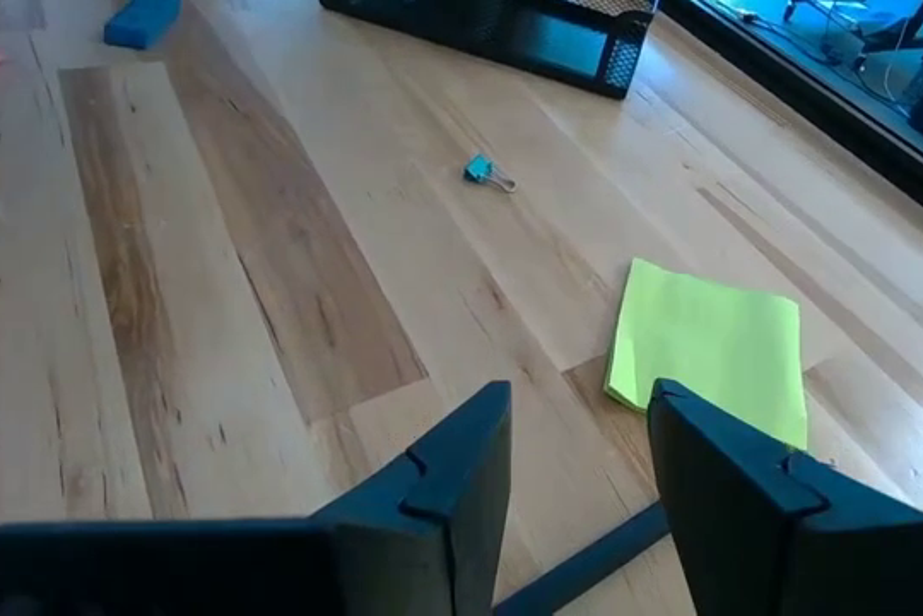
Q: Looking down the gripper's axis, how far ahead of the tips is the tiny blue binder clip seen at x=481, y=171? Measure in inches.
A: 7.0
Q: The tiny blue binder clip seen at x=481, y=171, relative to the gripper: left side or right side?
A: left
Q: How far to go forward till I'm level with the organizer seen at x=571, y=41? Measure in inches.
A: 12.6
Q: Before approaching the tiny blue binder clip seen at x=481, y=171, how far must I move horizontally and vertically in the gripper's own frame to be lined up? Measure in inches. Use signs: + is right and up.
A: (-1.5, 0.9)
